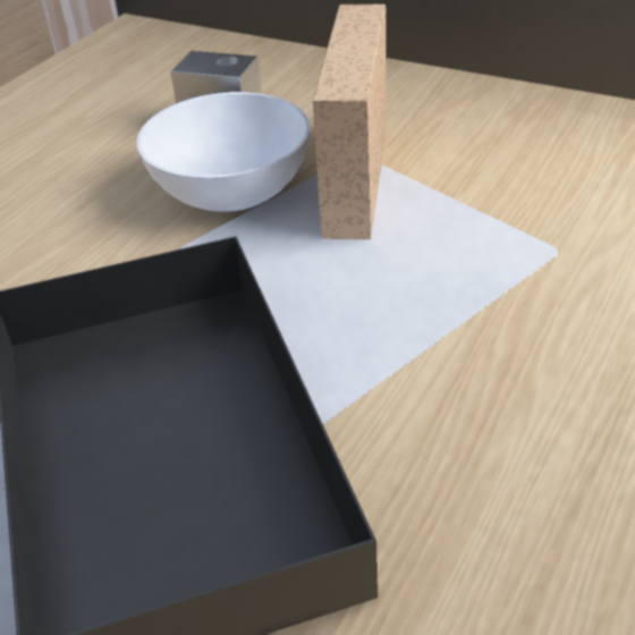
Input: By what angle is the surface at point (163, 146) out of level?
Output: about 64°
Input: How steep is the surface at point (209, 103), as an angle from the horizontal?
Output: about 81°
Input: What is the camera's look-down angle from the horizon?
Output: about 40°
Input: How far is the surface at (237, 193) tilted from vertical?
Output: about 22°
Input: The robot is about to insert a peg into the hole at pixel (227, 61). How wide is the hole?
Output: about 0.02 m
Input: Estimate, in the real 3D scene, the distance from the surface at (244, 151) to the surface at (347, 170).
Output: about 0.17 m
